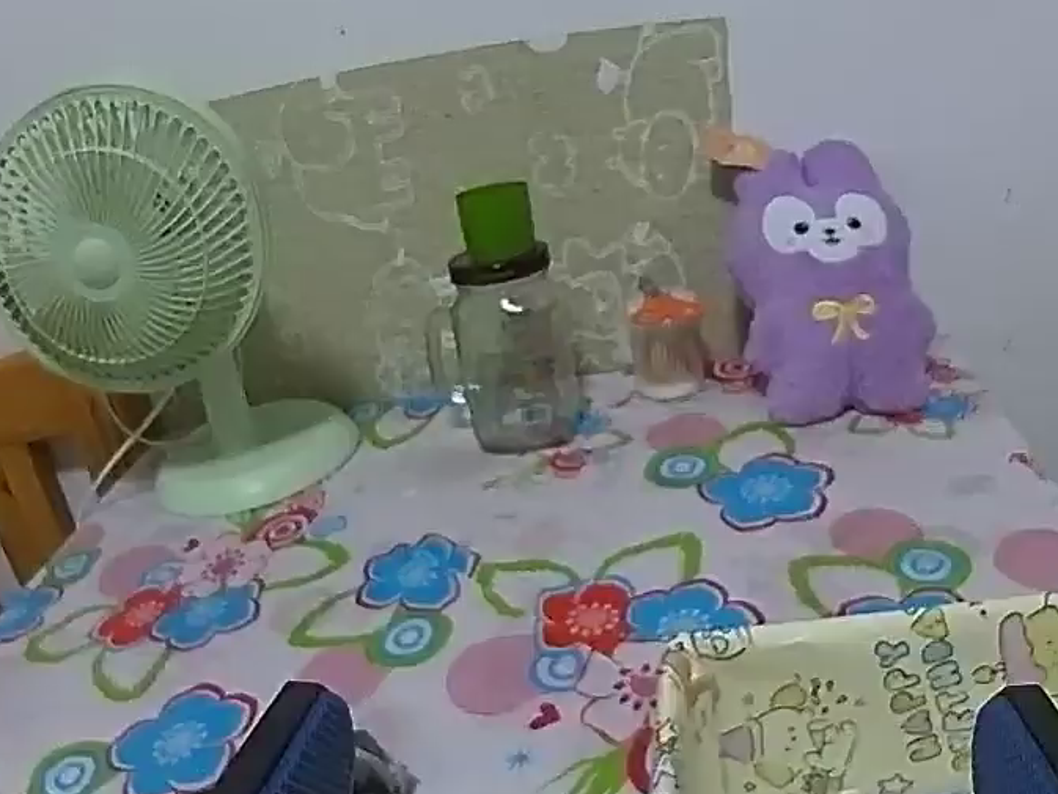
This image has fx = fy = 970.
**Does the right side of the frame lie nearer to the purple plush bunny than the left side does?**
Yes.

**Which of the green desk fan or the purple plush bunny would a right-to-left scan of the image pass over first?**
The purple plush bunny.

